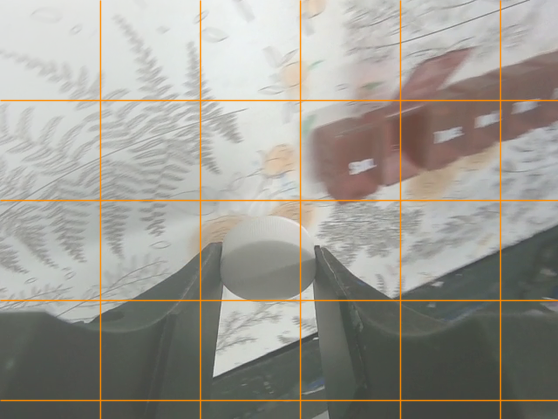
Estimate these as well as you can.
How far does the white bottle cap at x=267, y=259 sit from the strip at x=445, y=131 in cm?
Estimated: 12.4 cm.
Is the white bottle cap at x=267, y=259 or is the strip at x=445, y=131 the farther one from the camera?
Farther: the strip
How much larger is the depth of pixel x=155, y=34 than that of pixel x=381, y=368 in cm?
The gap is 7.6 cm.
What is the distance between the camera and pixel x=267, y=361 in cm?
Roughly 27.1 cm.
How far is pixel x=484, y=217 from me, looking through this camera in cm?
Estimated at 27.8 cm.
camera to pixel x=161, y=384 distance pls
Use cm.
Roughly 6.7 cm from the viewpoint.
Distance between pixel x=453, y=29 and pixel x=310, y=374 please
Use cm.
Best guess: 27.9 cm.
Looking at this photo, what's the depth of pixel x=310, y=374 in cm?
About 30.4 cm.
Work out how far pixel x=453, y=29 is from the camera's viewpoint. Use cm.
I'd say 18.1 cm.
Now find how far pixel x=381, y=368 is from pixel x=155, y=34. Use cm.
The distance is about 13.9 cm.
